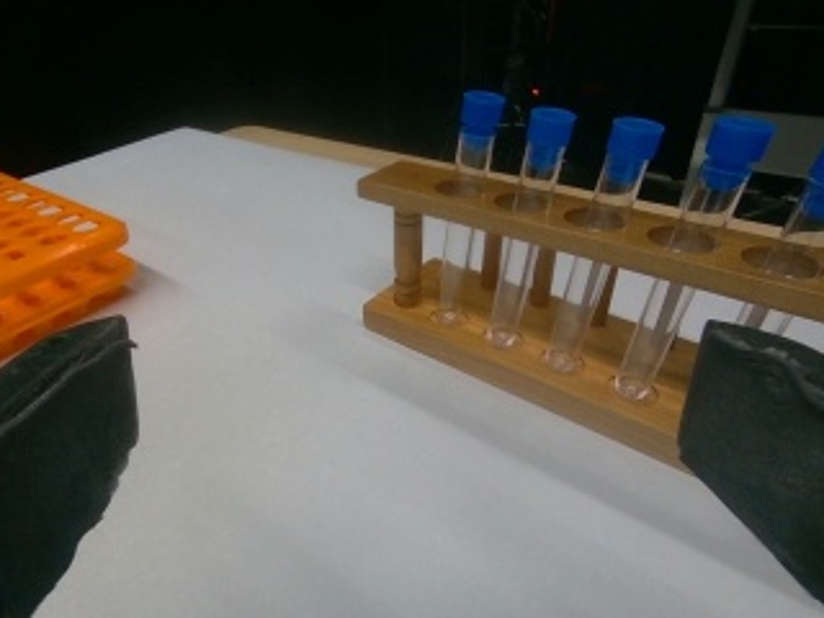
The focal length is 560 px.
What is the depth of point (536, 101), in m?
2.04
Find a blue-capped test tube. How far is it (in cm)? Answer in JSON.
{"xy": [549, 119], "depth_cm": 20.4}
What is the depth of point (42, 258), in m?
0.30
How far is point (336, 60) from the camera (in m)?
1.62
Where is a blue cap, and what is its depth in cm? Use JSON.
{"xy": [637, 132], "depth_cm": 18.5}
